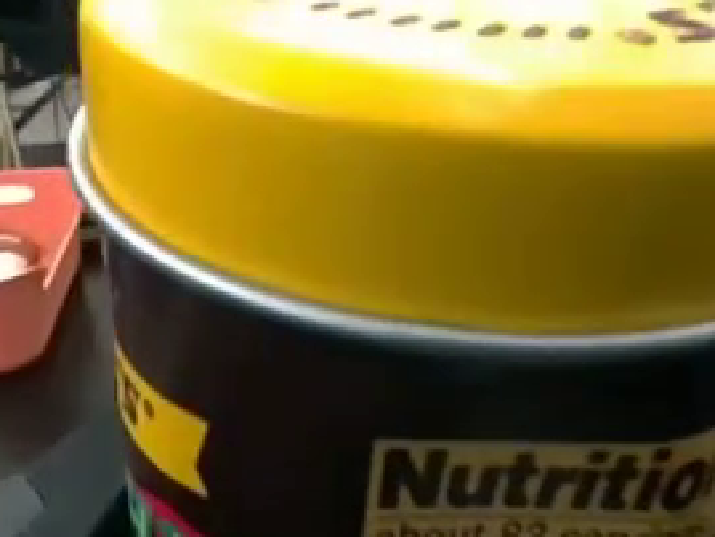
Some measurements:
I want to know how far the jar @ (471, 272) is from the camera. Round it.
Approximately 0.05 m
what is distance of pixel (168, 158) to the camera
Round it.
Approximately 0.05 m
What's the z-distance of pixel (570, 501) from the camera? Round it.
Approximately 0.06 m
